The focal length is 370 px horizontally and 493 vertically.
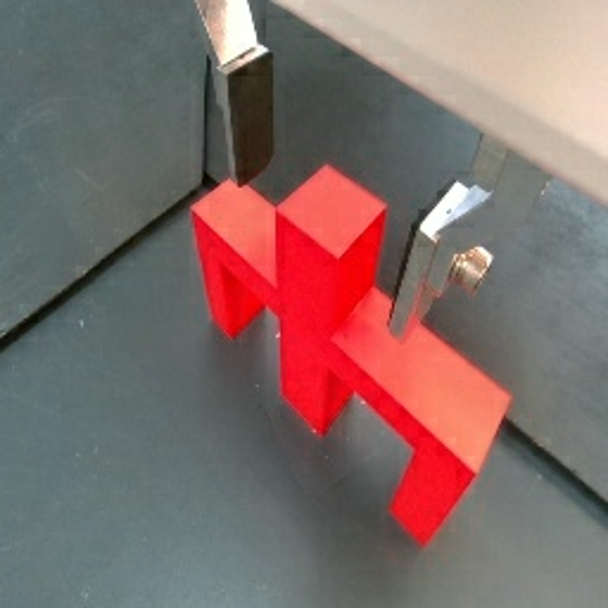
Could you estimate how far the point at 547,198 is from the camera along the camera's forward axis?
0.634 feet

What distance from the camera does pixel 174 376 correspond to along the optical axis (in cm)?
21.9

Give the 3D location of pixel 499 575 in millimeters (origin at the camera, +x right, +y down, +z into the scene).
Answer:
(93, 93, 169)

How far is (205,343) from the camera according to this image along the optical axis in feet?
0.76

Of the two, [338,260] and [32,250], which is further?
[32,250]

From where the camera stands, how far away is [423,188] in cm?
22.1

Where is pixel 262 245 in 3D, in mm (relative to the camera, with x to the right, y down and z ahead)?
(-16, -22, 177)

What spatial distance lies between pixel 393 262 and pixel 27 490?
218 mm

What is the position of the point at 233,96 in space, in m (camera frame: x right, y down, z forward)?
(-0.020, -0.051, 0.119)

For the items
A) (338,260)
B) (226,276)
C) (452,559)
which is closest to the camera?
(338,260)

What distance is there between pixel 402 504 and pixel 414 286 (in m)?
0.09

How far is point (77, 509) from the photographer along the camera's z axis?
0.591 feet

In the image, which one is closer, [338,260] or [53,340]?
[338,260]

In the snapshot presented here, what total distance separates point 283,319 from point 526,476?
0.463 ft

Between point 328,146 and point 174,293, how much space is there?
0.420ft

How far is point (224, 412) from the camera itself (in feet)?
0.68

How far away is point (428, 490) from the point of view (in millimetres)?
149

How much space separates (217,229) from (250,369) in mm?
70

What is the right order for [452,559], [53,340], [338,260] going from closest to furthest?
[338,260] < [452,559] < [53,340]

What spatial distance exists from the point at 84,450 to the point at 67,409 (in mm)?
24

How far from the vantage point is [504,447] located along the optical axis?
7.87 inches

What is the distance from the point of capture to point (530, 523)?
180 millimetres
